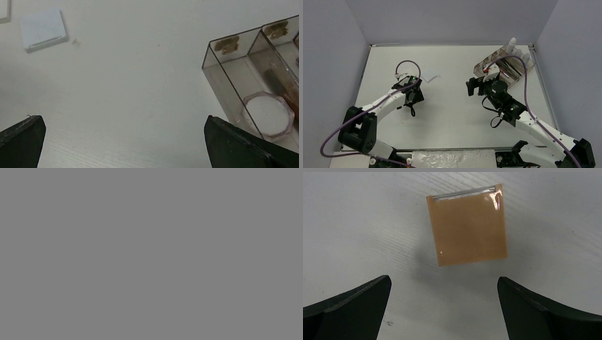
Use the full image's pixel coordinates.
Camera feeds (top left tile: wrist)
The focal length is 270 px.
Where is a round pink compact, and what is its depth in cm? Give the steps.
Location: (268, 114)
Edges: (256, 92), (285, 136)
Size in pixels = sqrt((285 - 256)^2 + (136 - 92)^2) = 53 px
Real size ≈ 6.3 cm
Distance = focal length * real size / size in pixels = 270 * 6.3 / 53 = 32.1 cm
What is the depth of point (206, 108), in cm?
38.4
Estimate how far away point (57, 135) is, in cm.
38.2
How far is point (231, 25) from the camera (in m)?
0.454
